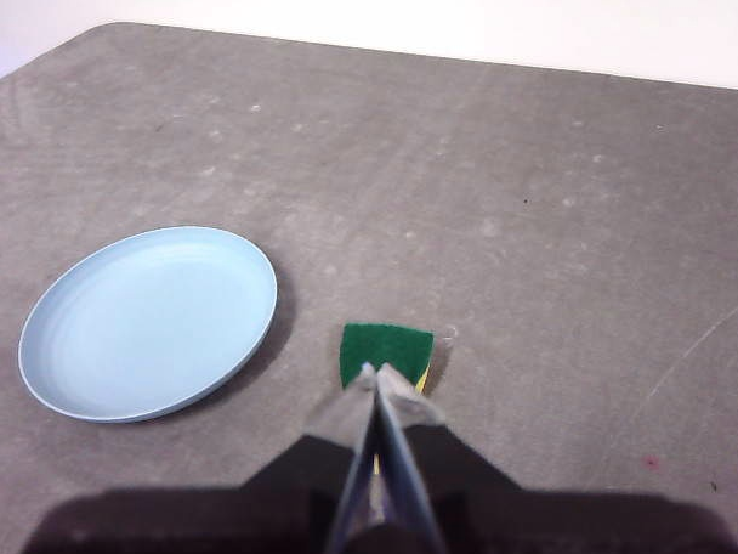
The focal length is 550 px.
Say how far the surface at (x=92, y=323) is from the surface at (x=346, y=351). (Unit: cm) 22.6 cm
Looking at this photo, is the surface at (x=652, y=169) or the surface at (x=346, y=351) farther from where the picture was taken? the surface at (x=652, y=169)
How far is the surface at (x=92, y=323) from where the picture was taken? (Unit: cm) 46.4 cm
